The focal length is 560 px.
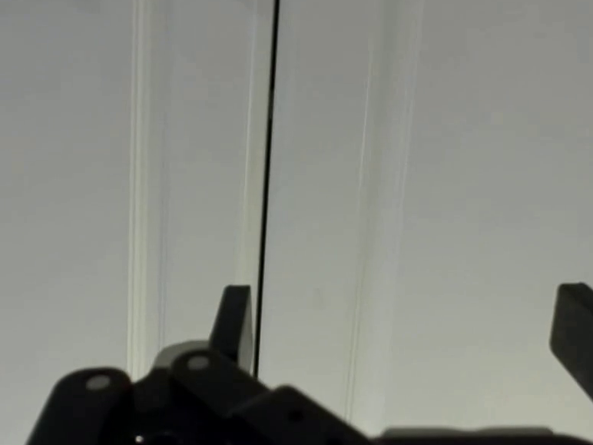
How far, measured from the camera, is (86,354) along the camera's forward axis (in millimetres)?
397

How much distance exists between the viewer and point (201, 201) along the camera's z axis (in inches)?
14.81

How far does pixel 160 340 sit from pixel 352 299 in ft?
0.449

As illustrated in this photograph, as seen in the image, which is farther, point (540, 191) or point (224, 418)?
point (540, 191)

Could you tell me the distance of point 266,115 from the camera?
0.373m

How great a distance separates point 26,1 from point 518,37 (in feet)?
1.039

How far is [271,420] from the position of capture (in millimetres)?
90

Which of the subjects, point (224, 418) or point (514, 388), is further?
point (514, 388)

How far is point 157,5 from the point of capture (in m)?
0.358

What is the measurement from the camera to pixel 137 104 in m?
0.368

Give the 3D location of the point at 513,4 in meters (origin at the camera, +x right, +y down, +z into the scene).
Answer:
(0.139, -0.140, 0.363)

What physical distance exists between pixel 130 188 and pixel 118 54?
0.086 metres

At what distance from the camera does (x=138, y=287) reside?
387 mm

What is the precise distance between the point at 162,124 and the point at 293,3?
11.5 cm

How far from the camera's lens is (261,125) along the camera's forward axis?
14.67 inches

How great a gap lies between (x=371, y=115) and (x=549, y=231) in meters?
0.145

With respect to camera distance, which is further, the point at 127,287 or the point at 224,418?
the point at 127,287

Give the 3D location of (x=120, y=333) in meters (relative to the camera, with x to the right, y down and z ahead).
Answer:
(-0.123, 0.078, 0.393)

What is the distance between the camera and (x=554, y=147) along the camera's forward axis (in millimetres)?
376

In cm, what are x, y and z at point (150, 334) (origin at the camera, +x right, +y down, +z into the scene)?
(-10.2, 7.8, 39.2)

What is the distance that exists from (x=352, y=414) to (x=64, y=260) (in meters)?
0.232
